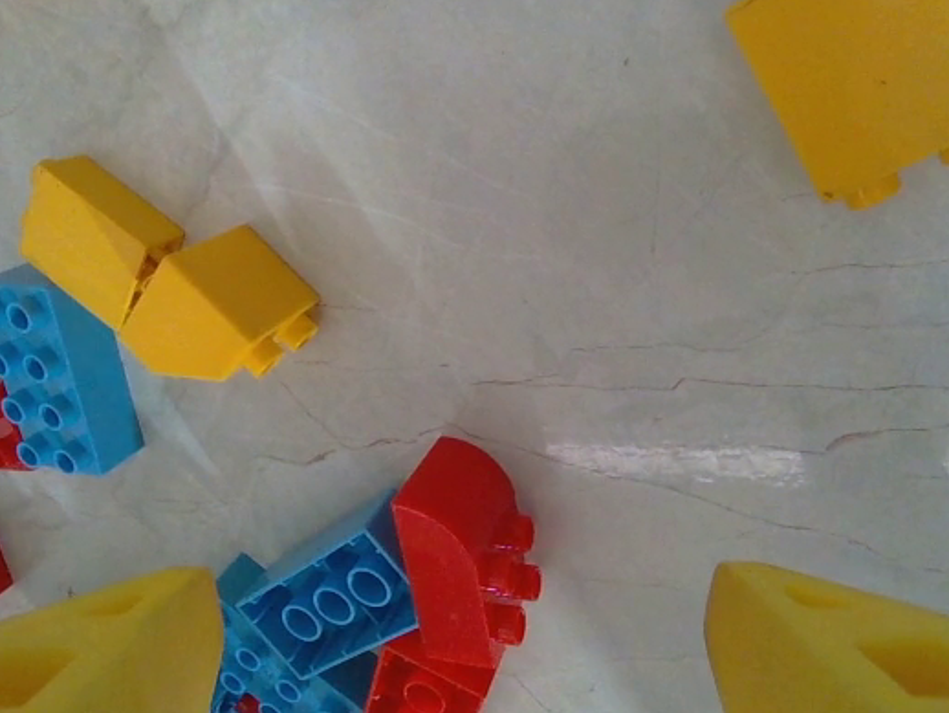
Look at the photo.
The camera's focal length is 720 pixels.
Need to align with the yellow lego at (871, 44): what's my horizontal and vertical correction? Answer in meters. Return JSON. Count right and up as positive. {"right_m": 0.066, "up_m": 0.063}
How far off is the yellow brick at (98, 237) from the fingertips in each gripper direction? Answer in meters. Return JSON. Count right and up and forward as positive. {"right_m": -0.096, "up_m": 0.010, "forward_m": 0.115}
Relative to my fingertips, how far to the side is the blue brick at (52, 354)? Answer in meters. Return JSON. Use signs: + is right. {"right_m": -0.119}
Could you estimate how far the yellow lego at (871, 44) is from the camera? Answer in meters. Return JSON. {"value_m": 0.115}
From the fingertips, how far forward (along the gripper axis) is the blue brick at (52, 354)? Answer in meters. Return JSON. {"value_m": 0.118}
